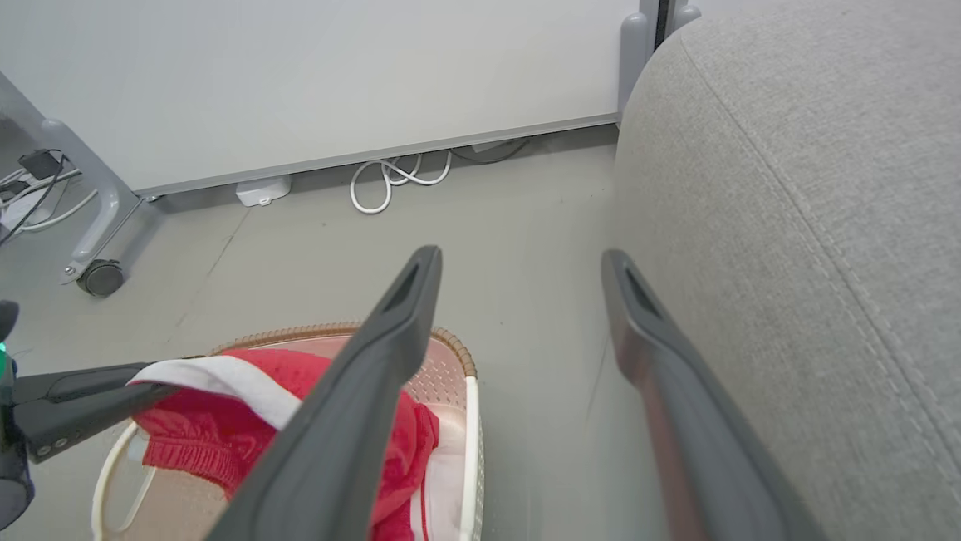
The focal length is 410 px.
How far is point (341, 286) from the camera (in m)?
0.631
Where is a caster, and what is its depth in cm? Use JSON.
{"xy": [100, 276], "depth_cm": 65.7}
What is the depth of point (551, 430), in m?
0.453
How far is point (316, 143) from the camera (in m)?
0.708
